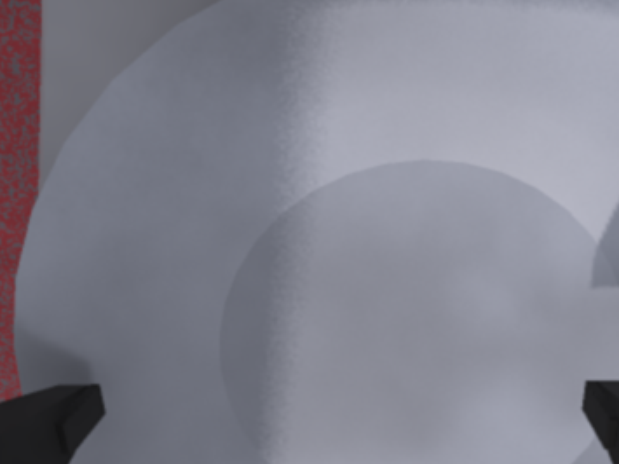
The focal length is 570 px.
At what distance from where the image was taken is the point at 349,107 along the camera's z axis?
0.380 ft

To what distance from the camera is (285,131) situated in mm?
119

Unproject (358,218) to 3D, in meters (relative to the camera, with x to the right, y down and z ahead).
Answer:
(0.012, -0.003, 0.128)

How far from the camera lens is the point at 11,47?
1086 millimetres

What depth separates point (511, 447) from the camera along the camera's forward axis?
139 mm

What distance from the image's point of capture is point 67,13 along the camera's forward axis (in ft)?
0.423

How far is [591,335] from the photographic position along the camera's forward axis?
12.8cm

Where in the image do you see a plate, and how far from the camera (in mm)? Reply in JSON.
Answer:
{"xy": [417, 246], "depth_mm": 128}

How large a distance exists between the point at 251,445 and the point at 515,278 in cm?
8.0

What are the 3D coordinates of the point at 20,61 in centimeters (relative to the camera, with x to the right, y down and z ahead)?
(-48.9, -29.0, 109.1)

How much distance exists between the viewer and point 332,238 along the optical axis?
0.130m

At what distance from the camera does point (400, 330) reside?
13.4 cm
